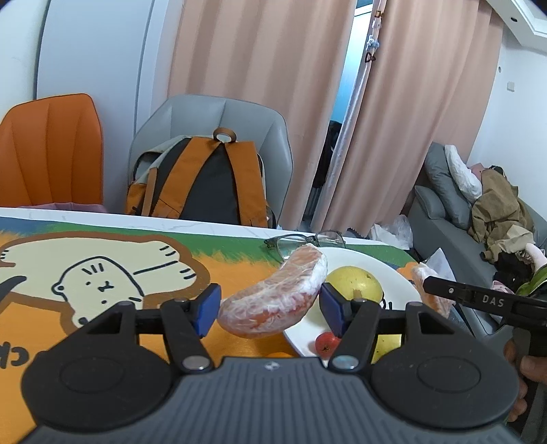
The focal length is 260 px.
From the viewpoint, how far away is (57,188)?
26.09 inches

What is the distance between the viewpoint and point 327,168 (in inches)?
64.41

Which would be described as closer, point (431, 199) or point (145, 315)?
point (145, 315)

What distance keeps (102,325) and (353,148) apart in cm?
160.2

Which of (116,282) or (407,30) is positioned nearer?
(116,282)

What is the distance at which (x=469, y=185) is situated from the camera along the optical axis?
146.3 centimetres

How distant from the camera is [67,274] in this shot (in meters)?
0.23

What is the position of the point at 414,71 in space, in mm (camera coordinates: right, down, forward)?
(933, -1018, 1234)

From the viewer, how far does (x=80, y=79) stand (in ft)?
1.98

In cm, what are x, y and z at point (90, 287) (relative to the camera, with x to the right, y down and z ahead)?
(-20.8, 6.9, 23.2)

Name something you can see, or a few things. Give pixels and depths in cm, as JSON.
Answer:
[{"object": "wrapped pomelo segment", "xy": [273, 293], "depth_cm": 13.2}, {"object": "plate", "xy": [392, 273], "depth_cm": 32.1}]

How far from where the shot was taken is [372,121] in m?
1.40

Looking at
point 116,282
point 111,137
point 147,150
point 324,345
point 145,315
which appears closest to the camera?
point 145,315

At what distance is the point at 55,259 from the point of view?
0.797ft

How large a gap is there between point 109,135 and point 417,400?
1028 mm

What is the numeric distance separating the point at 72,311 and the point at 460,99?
7.961 ft

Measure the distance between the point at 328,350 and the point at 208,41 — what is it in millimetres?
1378

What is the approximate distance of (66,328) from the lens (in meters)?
0.18
